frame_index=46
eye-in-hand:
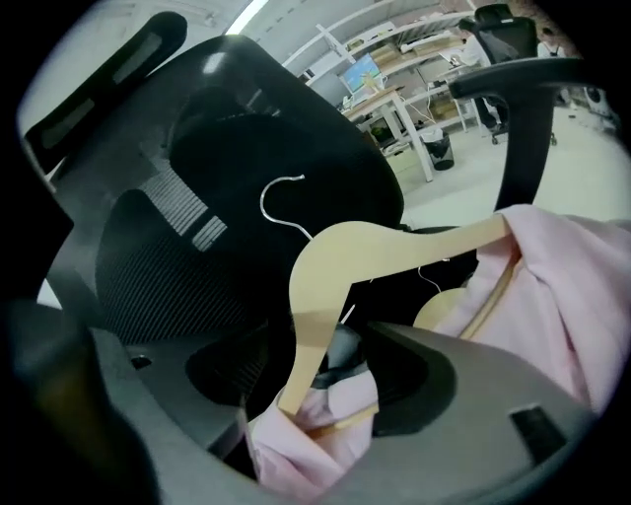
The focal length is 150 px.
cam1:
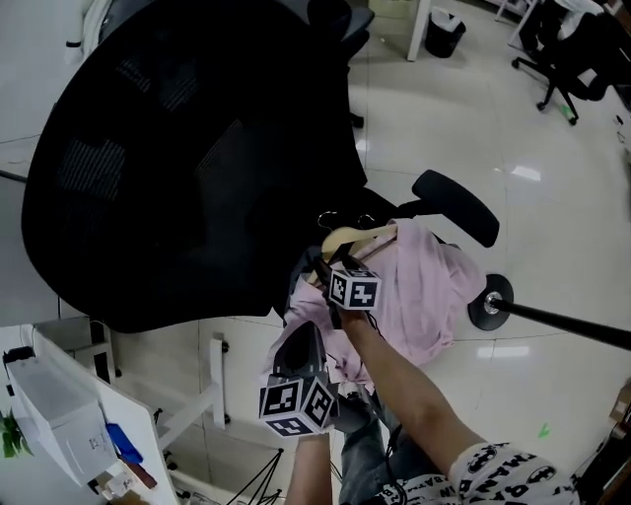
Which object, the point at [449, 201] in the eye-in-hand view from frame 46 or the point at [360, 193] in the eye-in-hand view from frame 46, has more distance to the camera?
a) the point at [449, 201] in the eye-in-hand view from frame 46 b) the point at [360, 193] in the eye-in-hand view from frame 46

a

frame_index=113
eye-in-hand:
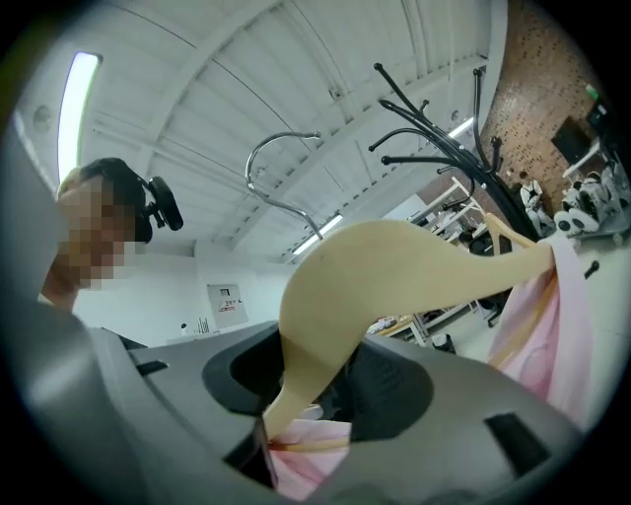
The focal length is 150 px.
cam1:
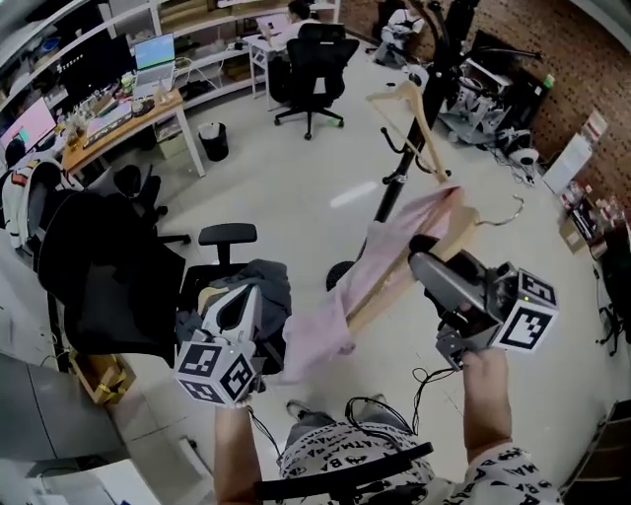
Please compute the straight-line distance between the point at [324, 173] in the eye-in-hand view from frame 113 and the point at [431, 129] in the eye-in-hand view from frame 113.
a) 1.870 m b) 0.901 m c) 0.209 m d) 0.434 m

a

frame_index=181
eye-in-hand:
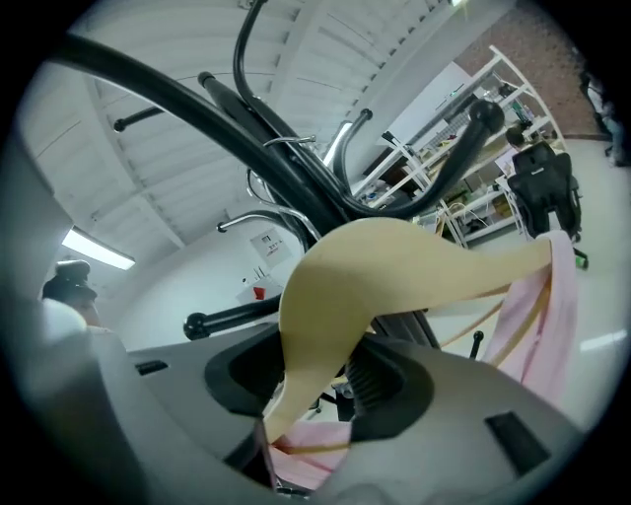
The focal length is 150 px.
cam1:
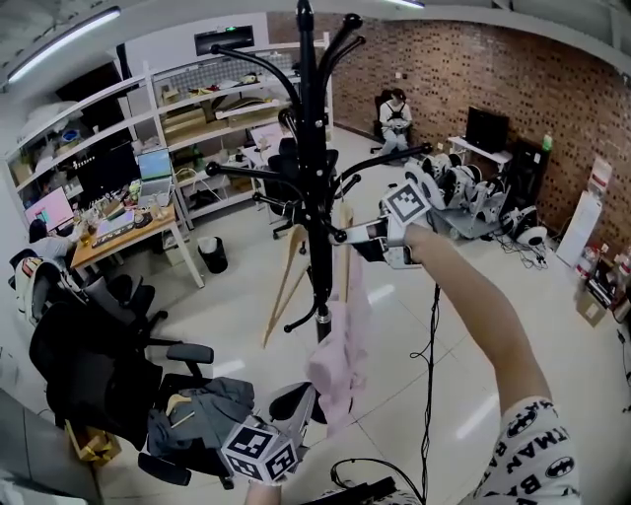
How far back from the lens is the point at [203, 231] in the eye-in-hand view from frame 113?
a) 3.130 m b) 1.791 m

b

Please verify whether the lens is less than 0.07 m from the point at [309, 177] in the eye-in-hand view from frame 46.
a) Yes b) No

b

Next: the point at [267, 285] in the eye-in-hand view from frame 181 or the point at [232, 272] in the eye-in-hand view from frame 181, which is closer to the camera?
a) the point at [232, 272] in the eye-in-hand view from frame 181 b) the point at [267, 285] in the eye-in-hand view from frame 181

b

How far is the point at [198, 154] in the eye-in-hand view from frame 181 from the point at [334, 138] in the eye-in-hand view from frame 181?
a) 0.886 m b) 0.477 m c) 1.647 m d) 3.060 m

c

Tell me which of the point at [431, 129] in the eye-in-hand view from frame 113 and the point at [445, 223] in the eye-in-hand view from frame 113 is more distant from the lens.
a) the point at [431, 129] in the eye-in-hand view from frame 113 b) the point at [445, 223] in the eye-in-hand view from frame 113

b

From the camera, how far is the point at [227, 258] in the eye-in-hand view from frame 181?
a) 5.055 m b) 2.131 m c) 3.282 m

b

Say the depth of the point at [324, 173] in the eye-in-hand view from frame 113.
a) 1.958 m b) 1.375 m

a

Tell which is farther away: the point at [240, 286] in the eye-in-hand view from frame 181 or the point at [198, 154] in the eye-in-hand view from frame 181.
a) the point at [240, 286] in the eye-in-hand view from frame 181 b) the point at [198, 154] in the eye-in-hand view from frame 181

a

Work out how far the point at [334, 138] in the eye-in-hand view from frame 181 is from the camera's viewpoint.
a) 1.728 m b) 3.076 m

a

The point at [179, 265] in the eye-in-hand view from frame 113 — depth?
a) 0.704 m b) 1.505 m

b

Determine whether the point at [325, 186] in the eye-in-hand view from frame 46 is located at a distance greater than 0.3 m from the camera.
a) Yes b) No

b

